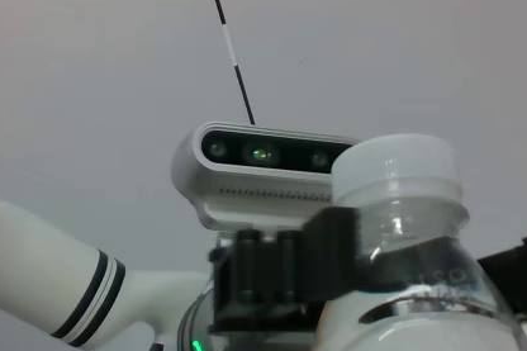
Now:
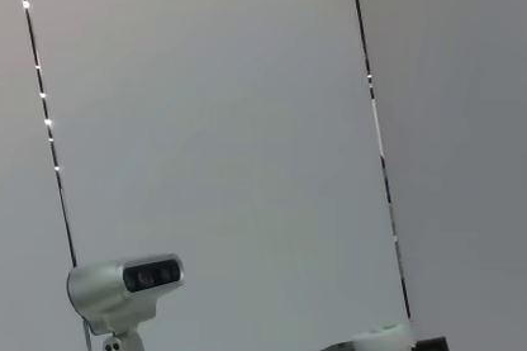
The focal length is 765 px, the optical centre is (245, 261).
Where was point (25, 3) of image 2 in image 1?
out of view
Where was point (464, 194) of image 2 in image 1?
out of view
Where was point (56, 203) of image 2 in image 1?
[228, 69]
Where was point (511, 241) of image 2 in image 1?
out of view
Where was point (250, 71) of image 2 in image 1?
out of view
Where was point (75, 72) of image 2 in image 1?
out of view
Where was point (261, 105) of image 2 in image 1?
out of view
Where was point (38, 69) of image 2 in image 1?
out of view
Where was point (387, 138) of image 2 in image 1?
out of view
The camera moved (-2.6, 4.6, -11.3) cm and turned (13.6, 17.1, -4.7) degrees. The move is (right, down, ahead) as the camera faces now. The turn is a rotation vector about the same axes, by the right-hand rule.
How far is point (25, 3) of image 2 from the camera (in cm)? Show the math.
Same point in image 1: out of view, so can't triangulate
Depth: about 86.0 cm
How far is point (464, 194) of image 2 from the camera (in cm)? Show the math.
Same point in image 1: out of view, so can't triangulate
Depth: about 85.3 cm
